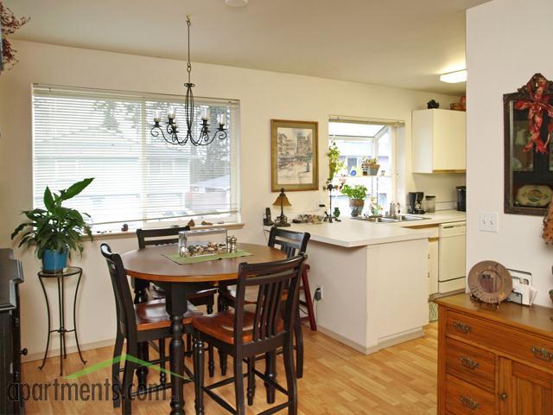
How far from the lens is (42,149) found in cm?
348

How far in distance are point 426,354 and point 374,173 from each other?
244 cm

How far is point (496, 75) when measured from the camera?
2.56 meters

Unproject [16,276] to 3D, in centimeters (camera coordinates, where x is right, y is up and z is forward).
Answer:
(-122, -32, 207)

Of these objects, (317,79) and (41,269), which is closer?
(41,269)

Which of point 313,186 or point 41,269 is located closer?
point 41,269

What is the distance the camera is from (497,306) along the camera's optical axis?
2.29 meters

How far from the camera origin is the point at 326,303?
384cm

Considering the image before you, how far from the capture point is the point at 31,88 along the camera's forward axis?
337cm

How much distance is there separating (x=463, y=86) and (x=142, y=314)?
4.66m

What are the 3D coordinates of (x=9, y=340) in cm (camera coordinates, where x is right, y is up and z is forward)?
(-98, -49, 162)

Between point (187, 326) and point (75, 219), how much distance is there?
4.40 ft

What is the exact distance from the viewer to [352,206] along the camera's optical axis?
516 cm

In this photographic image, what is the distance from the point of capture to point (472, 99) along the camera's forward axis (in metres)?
2.70

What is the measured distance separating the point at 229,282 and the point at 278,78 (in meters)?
2.45

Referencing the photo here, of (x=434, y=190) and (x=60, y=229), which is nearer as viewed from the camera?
(x=60, y=229)

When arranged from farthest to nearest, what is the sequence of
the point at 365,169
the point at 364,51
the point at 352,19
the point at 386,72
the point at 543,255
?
the point at 365,169
the point at 386,72
the point at 364,51
the point at 352,19
the point at 543,255

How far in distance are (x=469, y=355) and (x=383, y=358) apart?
1.19 meters

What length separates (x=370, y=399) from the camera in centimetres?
276

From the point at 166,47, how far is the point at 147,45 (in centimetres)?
15

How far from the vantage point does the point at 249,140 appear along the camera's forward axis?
431 cm

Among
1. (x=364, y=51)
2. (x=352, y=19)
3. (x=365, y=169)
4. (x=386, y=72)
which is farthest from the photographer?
(x=365, y=169)

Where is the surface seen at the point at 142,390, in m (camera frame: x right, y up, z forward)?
(-0.81, -1.10, 2.65)
